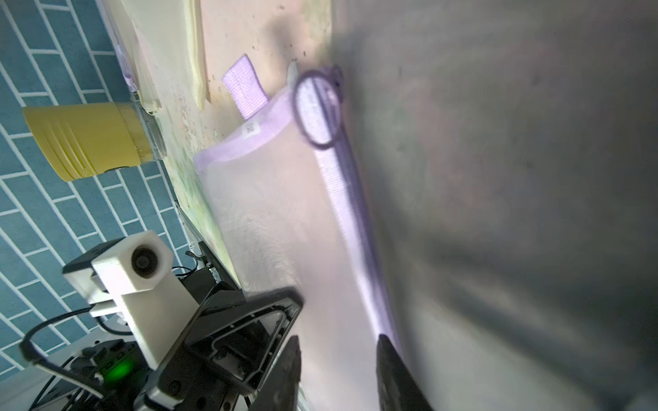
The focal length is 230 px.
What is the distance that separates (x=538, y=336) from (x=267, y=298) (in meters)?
0.129

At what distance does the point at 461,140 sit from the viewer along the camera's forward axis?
71 millimetres

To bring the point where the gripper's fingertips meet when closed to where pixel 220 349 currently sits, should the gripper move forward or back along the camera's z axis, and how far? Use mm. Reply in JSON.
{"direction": "forward", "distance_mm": 53}

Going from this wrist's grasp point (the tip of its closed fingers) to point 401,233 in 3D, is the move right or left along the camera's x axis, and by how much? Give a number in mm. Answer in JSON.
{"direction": "right", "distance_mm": 30}

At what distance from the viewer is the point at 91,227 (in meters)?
0.554

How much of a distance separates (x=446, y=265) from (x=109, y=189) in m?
0.743

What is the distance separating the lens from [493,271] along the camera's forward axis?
78 mm

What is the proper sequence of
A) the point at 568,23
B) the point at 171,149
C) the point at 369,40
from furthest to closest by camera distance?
1. the point at 171,149
2. the point at 369,40
3. the point at 568,23

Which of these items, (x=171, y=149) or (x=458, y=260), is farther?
(x=171, y=149)

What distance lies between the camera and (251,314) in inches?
5.77

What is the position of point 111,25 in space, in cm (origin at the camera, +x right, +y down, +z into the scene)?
(-34.8, -27.6, 36.5)

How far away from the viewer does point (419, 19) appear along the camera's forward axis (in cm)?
6.7

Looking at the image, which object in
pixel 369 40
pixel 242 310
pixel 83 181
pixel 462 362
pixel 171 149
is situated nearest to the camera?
pixel 369 40

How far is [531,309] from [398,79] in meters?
0.082

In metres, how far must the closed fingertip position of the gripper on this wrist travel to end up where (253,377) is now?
0.097

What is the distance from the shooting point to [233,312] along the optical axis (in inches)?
5.67

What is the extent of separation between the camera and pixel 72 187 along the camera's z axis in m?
0.508

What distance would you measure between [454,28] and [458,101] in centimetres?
1.8

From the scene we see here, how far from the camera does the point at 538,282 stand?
69mm

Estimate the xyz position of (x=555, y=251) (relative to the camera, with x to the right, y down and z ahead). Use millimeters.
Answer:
(62, 10, 64)

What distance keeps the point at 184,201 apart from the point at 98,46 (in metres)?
0.322

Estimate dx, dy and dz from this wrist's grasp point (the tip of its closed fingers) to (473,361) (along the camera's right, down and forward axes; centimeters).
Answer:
(5.8, 0.7, 0.1)

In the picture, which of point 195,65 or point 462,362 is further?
point 195,65

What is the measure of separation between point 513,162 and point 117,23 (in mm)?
520

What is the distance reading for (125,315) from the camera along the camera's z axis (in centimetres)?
13.4

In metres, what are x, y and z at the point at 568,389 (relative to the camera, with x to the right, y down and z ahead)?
(0.076, 0.053, 0.073)

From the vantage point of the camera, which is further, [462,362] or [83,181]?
[83,181]
